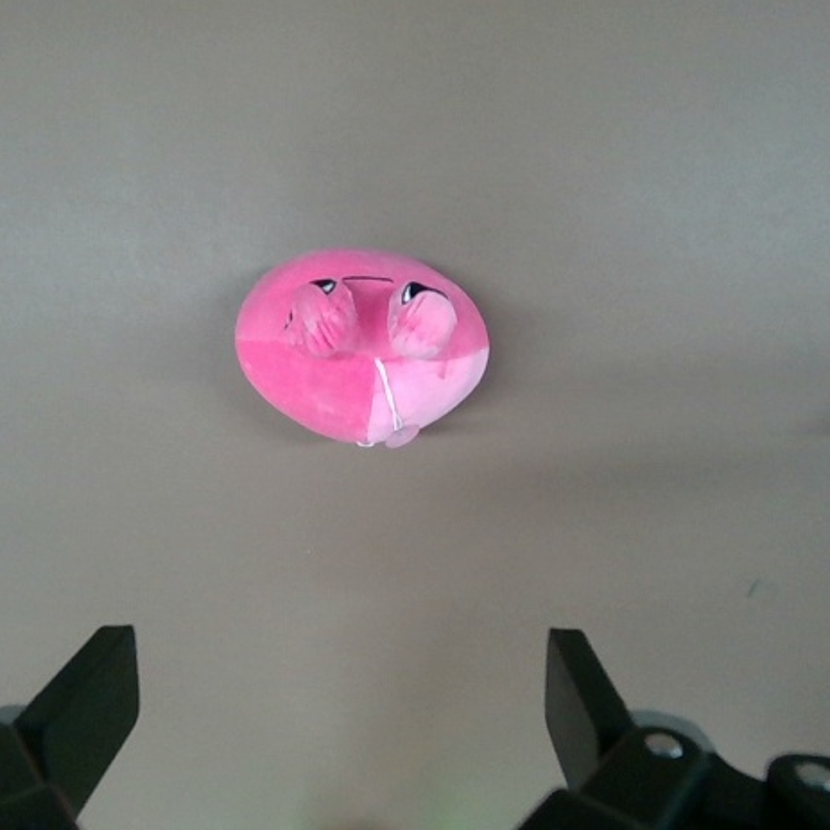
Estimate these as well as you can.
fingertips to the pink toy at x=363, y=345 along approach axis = 30.5 centimetres.
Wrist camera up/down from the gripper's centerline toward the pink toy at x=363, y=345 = Up.
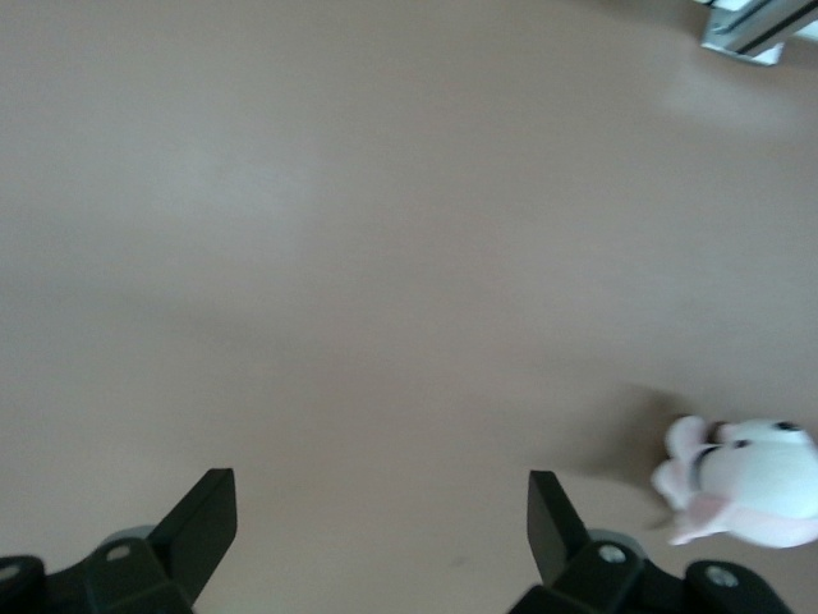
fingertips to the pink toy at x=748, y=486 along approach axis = 25.4 centimetres.
